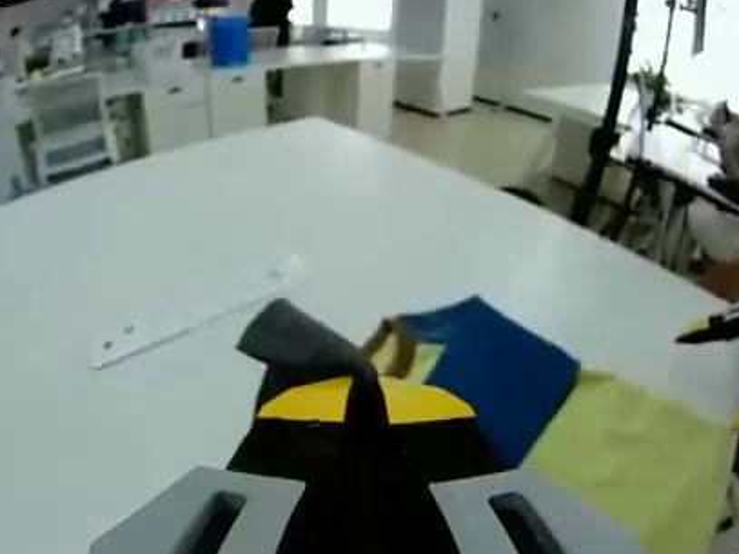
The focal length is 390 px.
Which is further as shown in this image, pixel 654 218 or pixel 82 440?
pixel 654 218

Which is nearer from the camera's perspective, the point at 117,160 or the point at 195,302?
the point at 195,302

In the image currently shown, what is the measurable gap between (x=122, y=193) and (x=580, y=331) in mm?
802

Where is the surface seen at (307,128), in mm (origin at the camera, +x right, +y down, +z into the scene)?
(-167, -397, 972)

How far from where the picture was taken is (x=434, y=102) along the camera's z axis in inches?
150.12

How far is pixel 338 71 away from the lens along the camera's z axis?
107.74 inches

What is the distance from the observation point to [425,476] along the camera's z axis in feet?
0.224

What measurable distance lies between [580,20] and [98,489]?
16.064ft

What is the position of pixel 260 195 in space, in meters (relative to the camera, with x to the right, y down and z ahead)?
(-0.191, -0.140, 0.645)

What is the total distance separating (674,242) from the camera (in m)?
1.406

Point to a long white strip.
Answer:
[195,313]

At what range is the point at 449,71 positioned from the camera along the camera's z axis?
3655mm

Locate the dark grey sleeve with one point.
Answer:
[295, 335]

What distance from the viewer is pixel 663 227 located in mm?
1487

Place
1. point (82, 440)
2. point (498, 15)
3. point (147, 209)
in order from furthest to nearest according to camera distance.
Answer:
point (498, 15), point (147, 209), point (82, 440)

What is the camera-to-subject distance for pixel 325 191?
2.189 ft

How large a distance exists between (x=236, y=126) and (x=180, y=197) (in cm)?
178.0

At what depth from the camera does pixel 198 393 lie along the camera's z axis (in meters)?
0.330

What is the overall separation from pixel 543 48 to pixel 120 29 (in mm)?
5567
